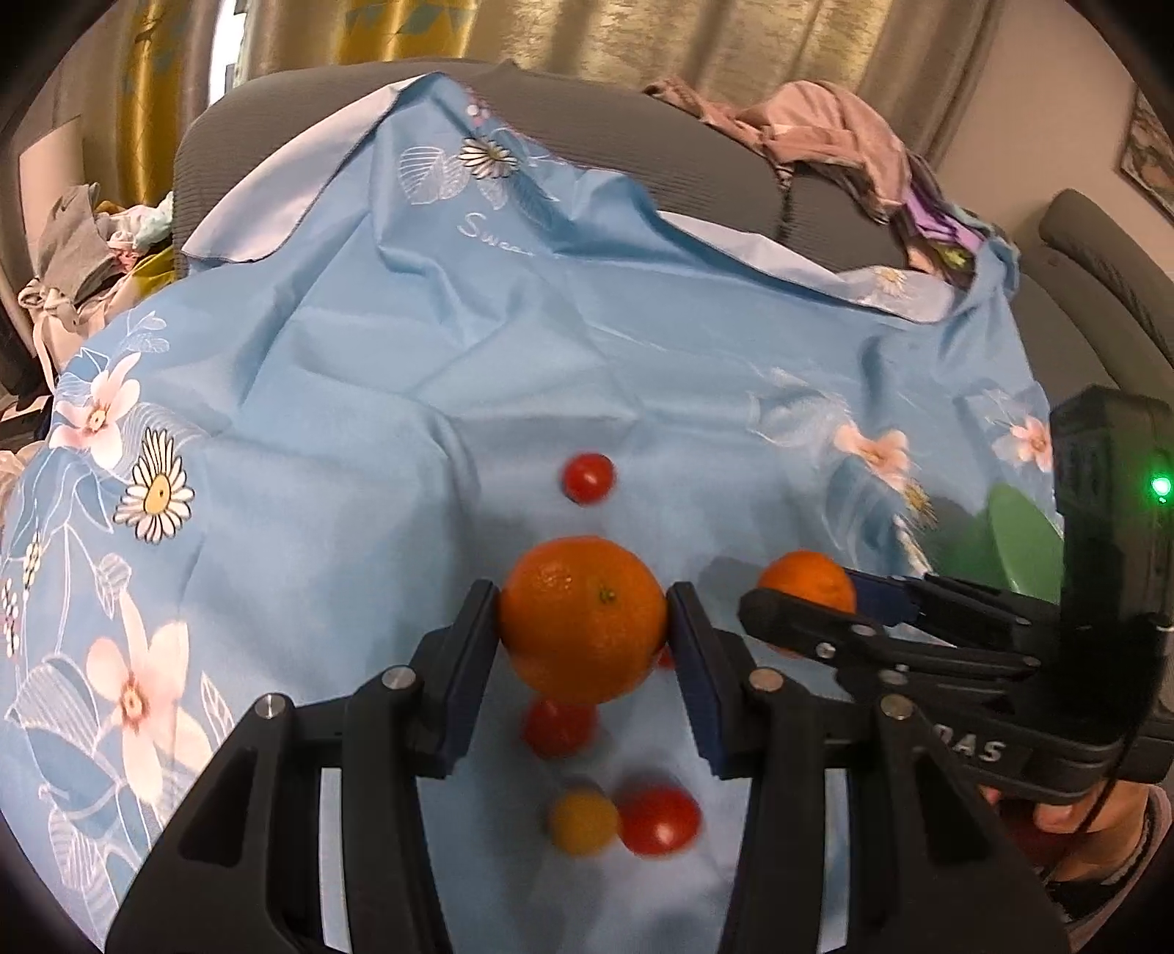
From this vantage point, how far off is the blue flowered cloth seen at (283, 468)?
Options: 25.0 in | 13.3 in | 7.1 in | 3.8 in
7.1 in

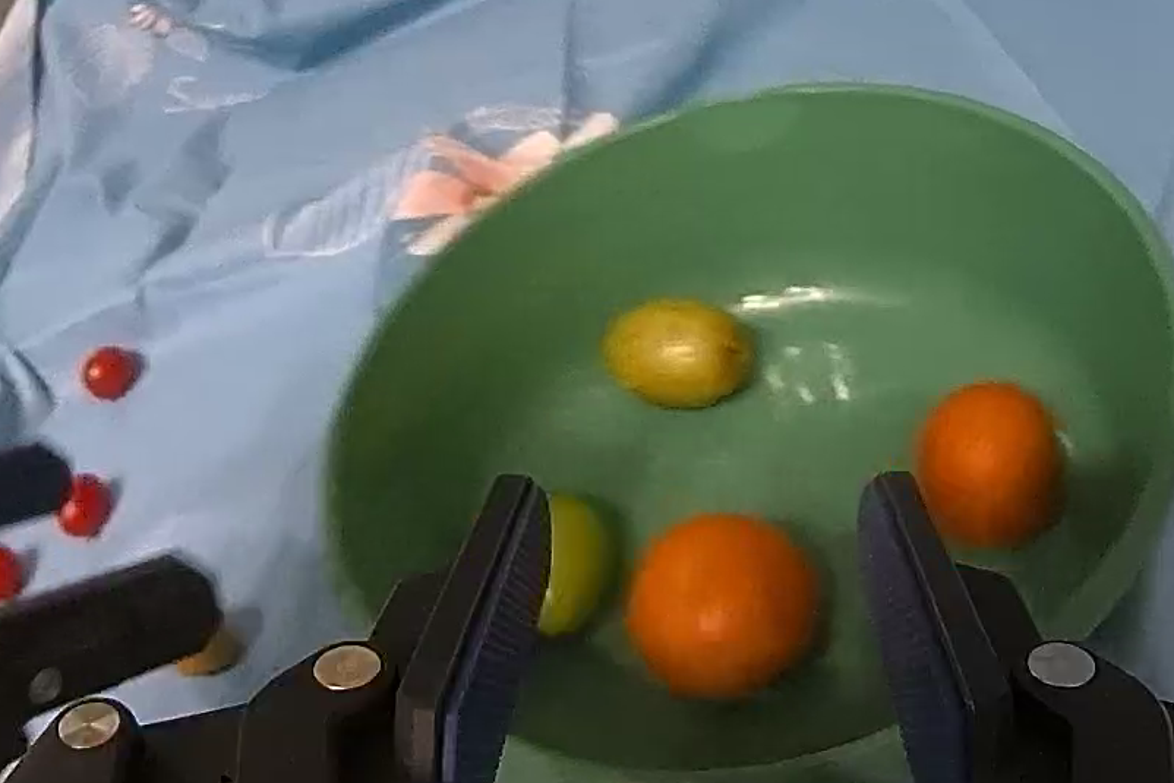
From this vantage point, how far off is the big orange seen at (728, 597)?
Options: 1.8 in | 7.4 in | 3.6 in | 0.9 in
7.4 in

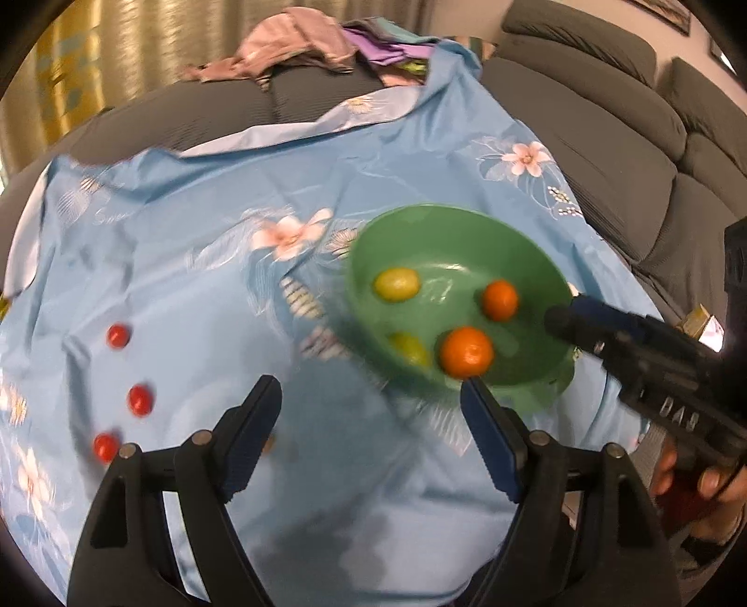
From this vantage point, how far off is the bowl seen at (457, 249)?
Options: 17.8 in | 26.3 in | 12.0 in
12.0 in

